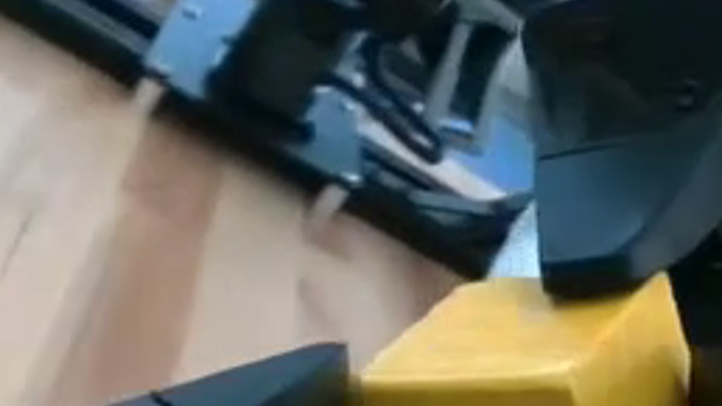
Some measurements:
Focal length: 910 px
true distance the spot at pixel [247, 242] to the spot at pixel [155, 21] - 158 millimetres
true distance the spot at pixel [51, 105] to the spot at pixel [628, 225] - 350 millimetres
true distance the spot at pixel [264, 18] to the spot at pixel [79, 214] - 164 millimetres
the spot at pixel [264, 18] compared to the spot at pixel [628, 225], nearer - the spot at pixel [628, 225]
